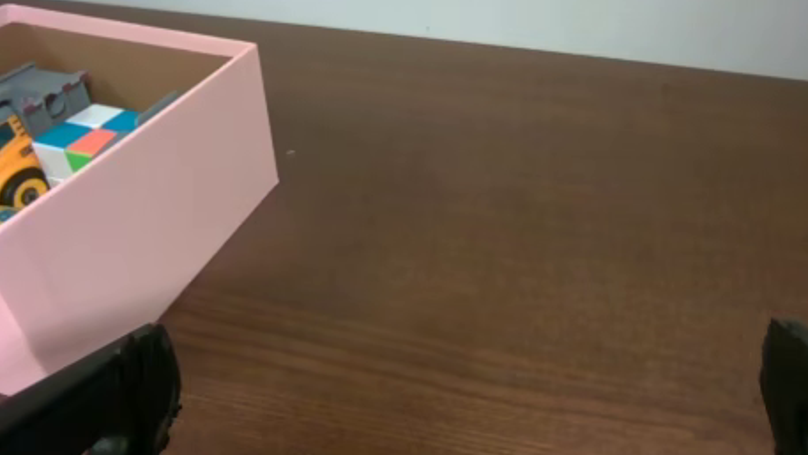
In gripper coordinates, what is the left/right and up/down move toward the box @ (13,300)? Left 16.5 cm and down 7.0 cm
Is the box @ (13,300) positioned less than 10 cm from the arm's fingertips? No
